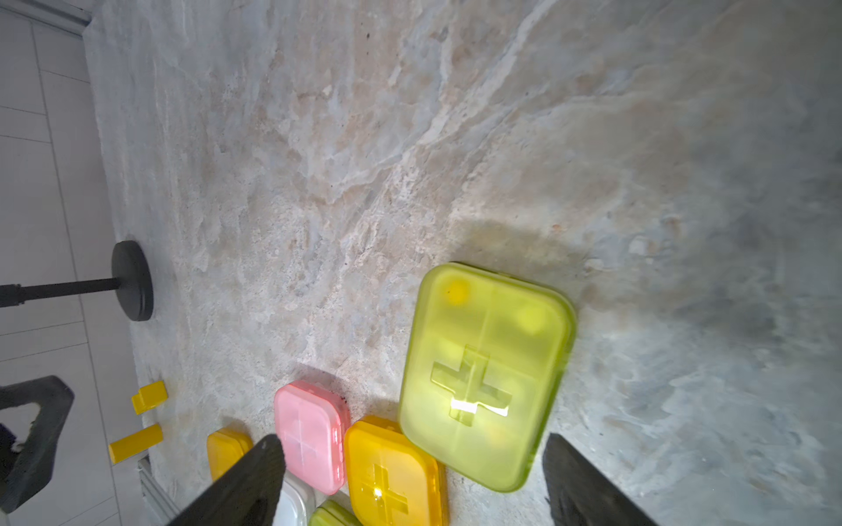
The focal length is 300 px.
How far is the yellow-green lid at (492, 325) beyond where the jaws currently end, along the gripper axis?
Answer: Roughly 5.3 centimetres ahead of the tips.
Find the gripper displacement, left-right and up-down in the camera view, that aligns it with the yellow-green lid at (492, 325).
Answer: Translate 3.9 centimetres to the right and 0.7 centimetres up.
